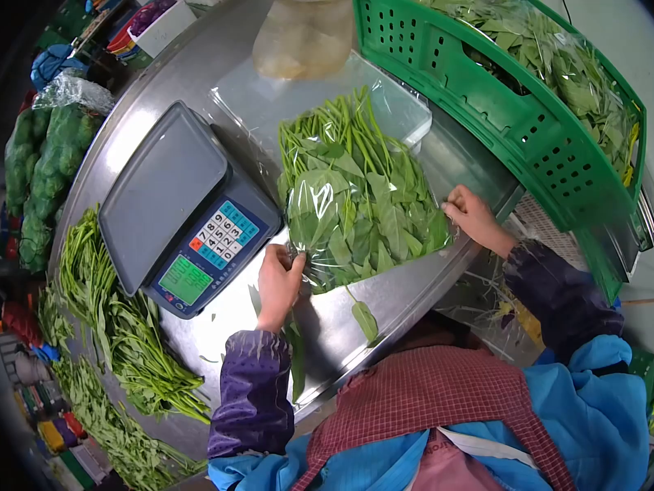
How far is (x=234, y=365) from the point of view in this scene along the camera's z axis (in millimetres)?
305

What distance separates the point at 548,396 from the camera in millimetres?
142

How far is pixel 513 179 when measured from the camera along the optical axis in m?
0.396

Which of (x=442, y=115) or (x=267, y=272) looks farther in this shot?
(x=442, y=115)

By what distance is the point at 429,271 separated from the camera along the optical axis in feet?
1.437

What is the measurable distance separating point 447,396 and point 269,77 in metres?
0.661

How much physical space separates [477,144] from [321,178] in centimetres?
32.8

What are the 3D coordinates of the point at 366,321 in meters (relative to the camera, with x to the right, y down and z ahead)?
(0.070, 0.136, 0.436)

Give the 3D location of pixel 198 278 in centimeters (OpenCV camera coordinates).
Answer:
(-24.8, 6.2, 44.0)

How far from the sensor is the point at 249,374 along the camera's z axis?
298 millimetres

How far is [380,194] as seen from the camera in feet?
1.294

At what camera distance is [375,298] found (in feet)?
1.472

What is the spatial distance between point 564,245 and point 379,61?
0.955 metres

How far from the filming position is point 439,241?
0.395 metres

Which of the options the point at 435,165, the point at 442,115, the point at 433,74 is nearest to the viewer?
the point at 433,74

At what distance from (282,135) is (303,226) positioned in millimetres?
183

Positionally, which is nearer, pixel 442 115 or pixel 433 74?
pixel 433 74

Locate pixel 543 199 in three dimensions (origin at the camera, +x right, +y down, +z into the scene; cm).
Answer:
(41.4, -9.2, 34.9)

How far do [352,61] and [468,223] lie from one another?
437 millimetres

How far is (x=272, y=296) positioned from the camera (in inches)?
14.49

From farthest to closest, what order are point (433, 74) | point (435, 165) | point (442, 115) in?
point (435, 165)
point (442, 115)
point (433, 74)

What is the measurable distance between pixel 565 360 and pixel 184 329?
28.10 inches

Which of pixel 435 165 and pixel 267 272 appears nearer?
pixel 267 272
